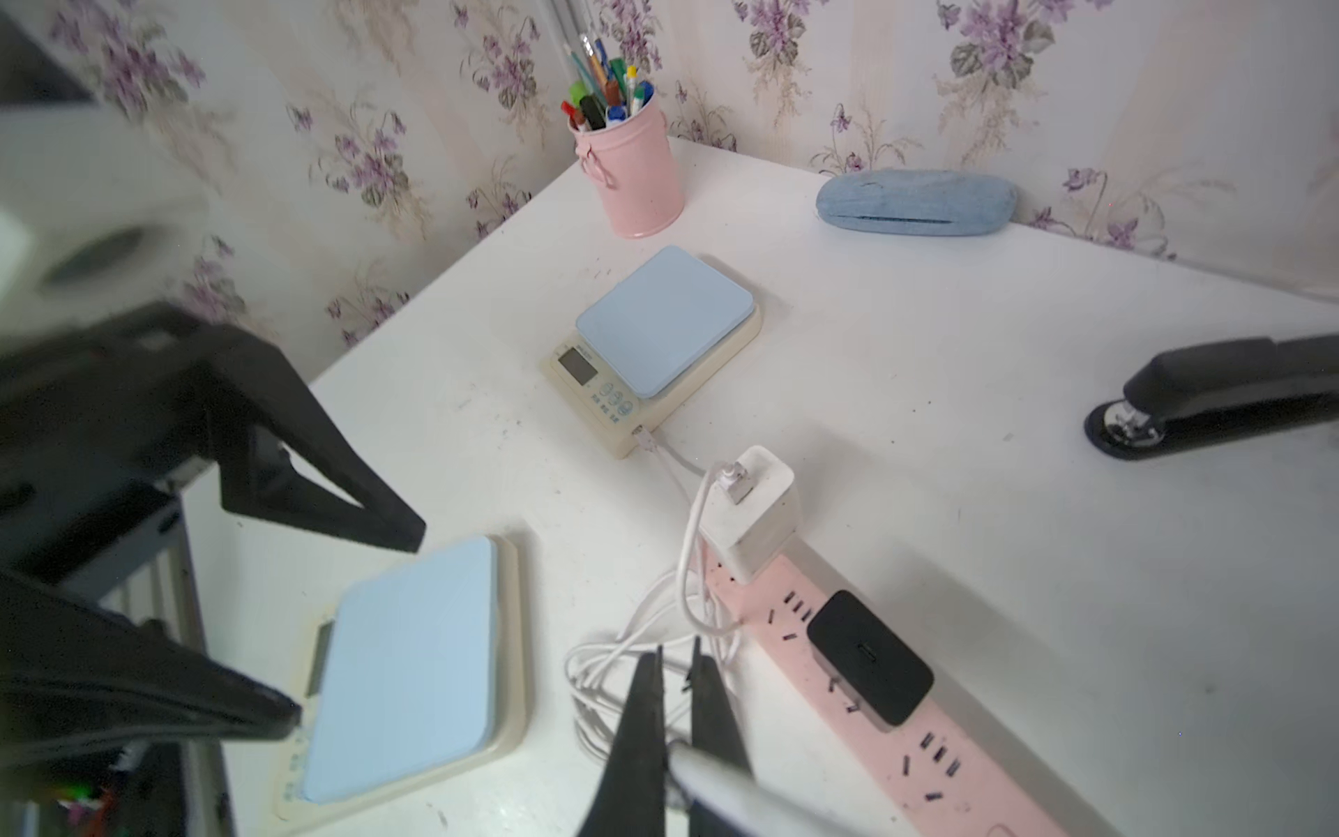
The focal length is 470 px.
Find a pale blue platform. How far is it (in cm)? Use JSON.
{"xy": [676, 306], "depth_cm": 41.0}
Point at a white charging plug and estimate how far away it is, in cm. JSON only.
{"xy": [750, 518], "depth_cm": 23.8}
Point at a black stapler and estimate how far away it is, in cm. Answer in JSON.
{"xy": [1211, 393], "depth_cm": 23.7}
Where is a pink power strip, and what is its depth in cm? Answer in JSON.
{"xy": [955, 792], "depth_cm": 20.6}
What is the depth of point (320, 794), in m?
0.275
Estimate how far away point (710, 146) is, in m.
0.598
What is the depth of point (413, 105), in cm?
57.5
